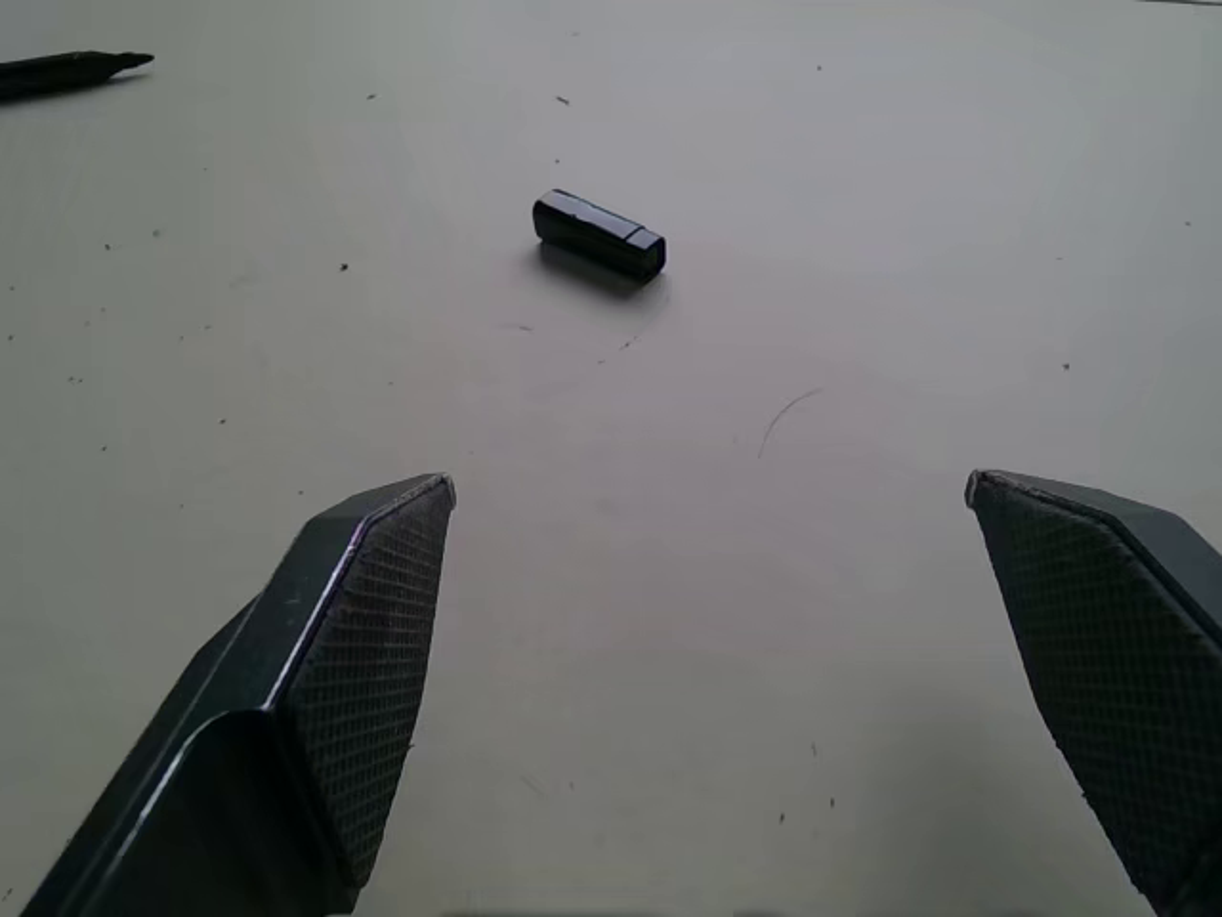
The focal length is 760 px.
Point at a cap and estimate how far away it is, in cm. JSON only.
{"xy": [598, 237], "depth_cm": 16.9}
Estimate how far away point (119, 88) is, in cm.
26.0
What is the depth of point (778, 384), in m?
0.15
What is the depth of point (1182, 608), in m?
0.06
